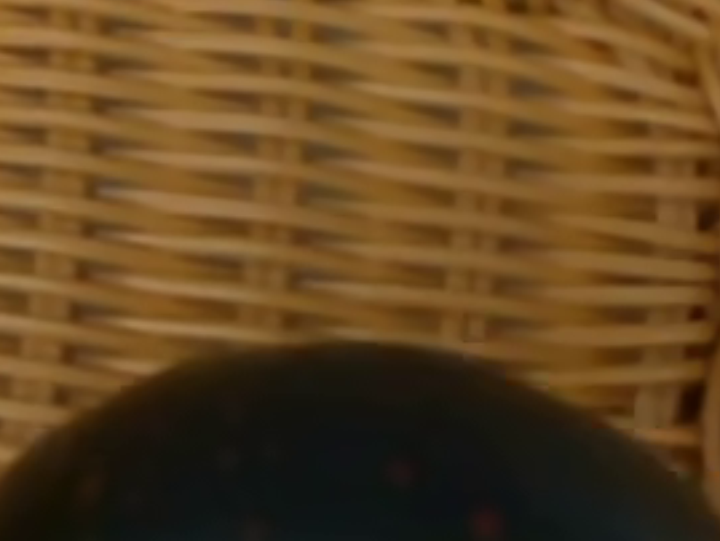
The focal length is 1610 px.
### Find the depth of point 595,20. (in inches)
8.2 in

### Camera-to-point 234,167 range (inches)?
8.0 in

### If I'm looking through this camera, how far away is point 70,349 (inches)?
7.8 in

